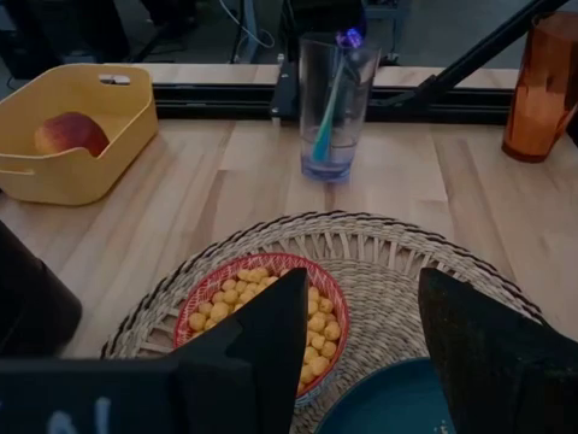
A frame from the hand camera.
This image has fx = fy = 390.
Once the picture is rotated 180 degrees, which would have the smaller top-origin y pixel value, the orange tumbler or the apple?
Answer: the apple
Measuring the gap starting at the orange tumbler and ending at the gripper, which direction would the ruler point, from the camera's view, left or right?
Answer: left
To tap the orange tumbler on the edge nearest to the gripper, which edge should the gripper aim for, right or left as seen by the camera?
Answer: left
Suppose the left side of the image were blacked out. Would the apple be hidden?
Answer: yes
